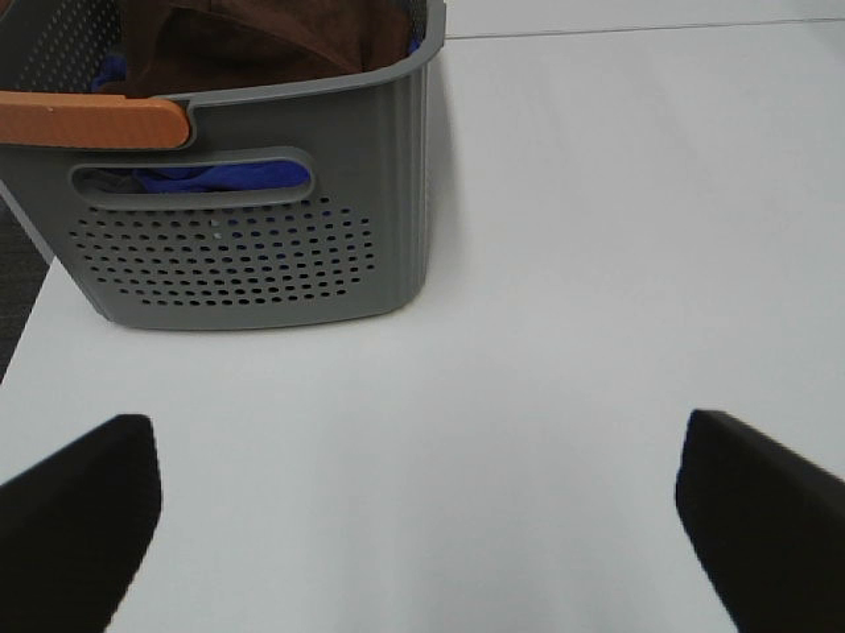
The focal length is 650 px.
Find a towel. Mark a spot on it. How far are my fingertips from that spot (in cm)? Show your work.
Where the fingertips would meet: at (419, 458), depth ~ 12.1 cm
Towel: at (252, 32), depth ~ 45.4 cm
Forward = object depth - fingertip depth = 45.4 - 12.1 = 33.3 cm
Right of the fingertips ~ -11.6 cm
Down from the fingertips ~ -20.9 cm
Total distance = sqrt(forward**2 + right**2 + down**2) = sqrt(33.3**2 + (-11.6)**2 + (-20.9)**2) = 41.0 cm
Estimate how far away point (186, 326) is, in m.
0.437
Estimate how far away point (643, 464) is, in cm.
37.5
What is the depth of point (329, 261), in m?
0.392
